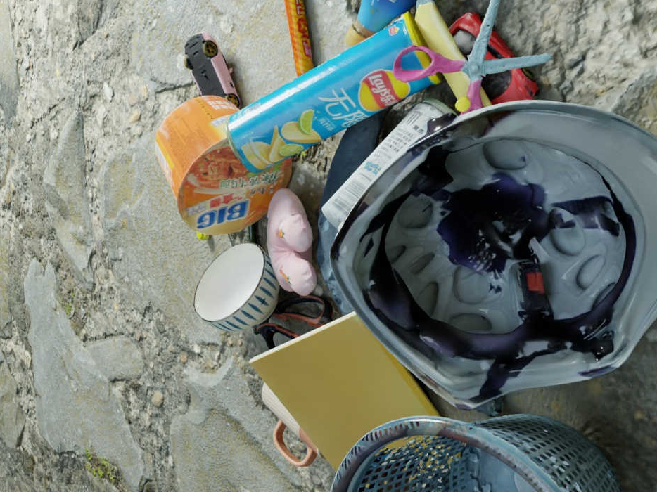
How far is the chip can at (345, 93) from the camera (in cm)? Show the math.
Opposite edges: (229, 143), (425, 44)
Physical size across the view ≈ 21.7 cm
Size in pixels = √((425 − 229)² + (143 − 44)²) = 220 px
Focal length ≈ 650 px
Depth = focal length × physical size / size in pixels = 650 × 21.7 / 220 = 64.1 cm
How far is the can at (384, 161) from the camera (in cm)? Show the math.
Opposite edges: (440, 102), (327, 220)
Physical size across the view ≈ 15.4 cm
Size in pixels = √((440 − 327)² + (220 − 102)²) = 163 px
Depth = focal length × physical size / size in pixels = 650 × 15.4 / 163 = 61.4 cm
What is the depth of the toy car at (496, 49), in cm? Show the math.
Opposite edges: (467, 12), (519, 99)
Physical size across the view ≈ 9.1 cm
Size in pixels = √((519 − 467)² + (99 − 12)²) = 101 px
Depth = focal length × physical size / size in pixels = 650 × 9.1 / 101 = 58.6 cm
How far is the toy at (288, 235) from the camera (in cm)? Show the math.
Opposite edges: (286, 188), (297, 294)
Physical size across the view ≈ 12.2 cm
Size in pixels = √((297 − 286)² + (294 − 188)²) = 107 px
Depth = focal length × physical size / size in pixels = 650 × 12.2 / 107 = 74.1 cm
